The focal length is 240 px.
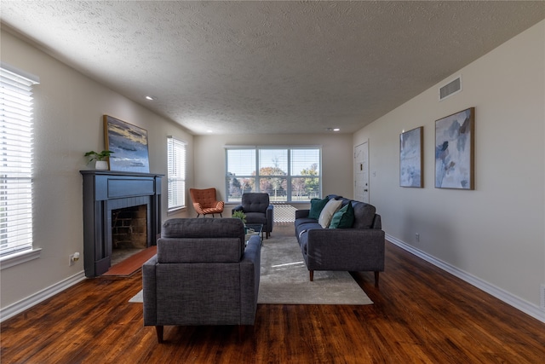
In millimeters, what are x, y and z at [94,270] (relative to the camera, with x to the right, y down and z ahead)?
(-2162, 1078, 2938)

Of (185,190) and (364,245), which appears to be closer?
(364,245)

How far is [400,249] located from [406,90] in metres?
2.54

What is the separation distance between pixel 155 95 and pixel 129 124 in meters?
0.66

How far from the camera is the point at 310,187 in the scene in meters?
6.79

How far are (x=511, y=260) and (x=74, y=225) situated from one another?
458 centimetres

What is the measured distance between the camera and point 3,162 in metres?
2.11

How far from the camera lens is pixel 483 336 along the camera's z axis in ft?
5.94

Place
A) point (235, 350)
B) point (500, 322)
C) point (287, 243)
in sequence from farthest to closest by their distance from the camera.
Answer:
point (287, 243), point (500, 322), point (235, 350)

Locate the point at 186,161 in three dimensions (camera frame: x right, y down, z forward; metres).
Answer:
(-2.21, -0.52, 6.16)

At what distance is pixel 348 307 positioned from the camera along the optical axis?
2232mm

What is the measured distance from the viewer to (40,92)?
2.42m

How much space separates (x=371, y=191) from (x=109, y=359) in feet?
16.9

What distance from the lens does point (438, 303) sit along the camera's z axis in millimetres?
2299

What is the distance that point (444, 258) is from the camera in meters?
3.13

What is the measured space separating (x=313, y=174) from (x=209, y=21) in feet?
17.1

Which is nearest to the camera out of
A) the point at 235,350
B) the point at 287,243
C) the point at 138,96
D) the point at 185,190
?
the point at 235,350

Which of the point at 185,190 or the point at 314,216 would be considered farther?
the point at 185,190

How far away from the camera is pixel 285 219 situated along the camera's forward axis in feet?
22.0

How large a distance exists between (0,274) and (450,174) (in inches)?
183

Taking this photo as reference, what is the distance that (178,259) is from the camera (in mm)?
1697

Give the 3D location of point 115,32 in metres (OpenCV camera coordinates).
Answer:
(-1.36, -1.29, 2.09)

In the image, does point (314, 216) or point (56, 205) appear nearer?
point (56, 205)
